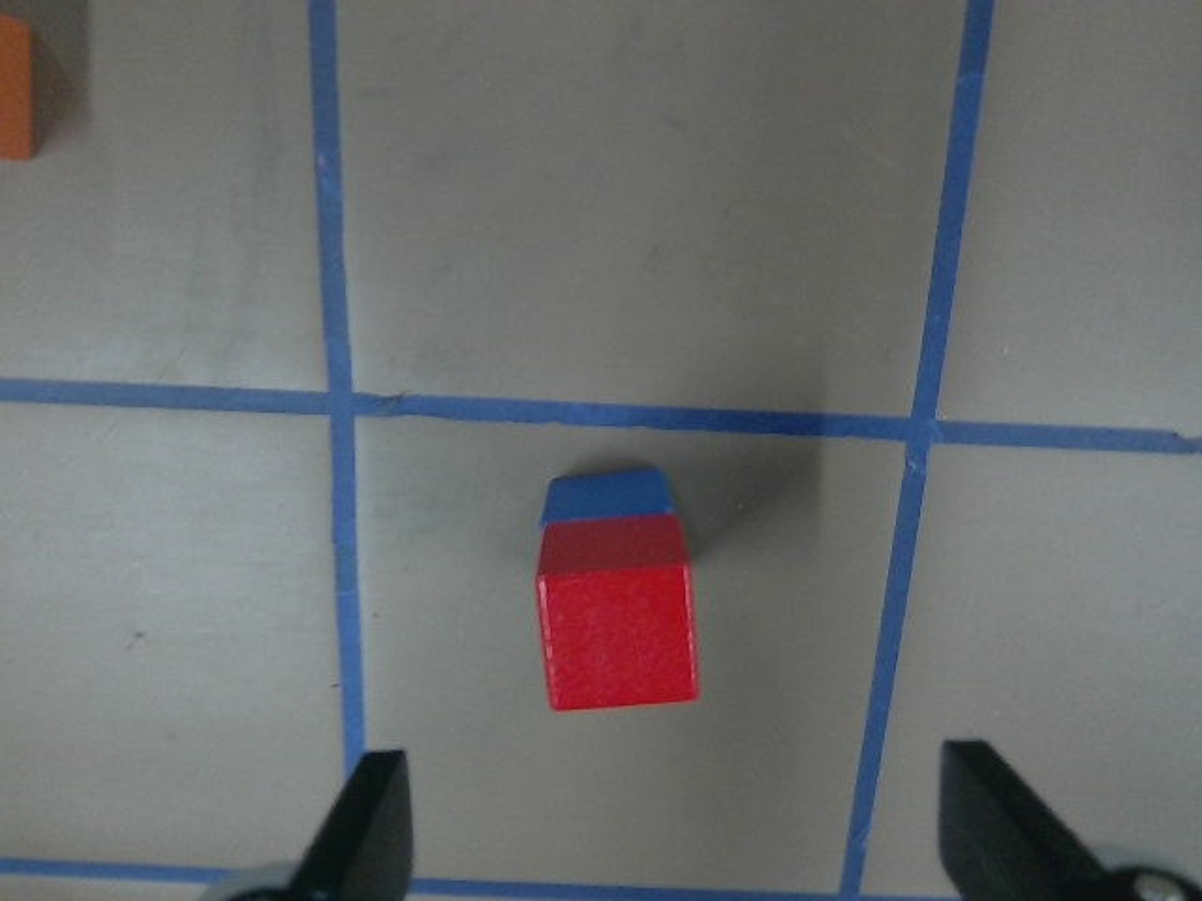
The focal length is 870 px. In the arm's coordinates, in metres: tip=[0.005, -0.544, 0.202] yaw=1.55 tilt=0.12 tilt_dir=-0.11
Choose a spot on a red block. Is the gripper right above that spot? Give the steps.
Red block: pixel (620, 635)
Where the gripper would land: (647, 554)
Gap right in the picture ≈ -0.008 m
Gap up in the picture ≈ -0.024 m
Picture right, in the arm's axes = (cos(yaw), sin(yaw)) = (cos(1.55), sin(1.55)) = (0.021, 1.000)
Picture up, in the arm's axes = (-sin(yaw), cos(yaw)) = (-1.000, 0.021)
Move = gap right * picture right + gap up * picture up = -0.008 * (0.021, 1.000) + (-0.024) * (-1.000, 0.021) = (0.024, -0.009) m
Target = tip + move = (0.005, -0.544) + (0.024, -0.009) = (0.029, -0.553) m
Length of the move = sqrt(0.024^2 + (-0.009)^2) = 0.026 m
Lined up (within 0.02 m)? 0.026 >= 0.02, so no
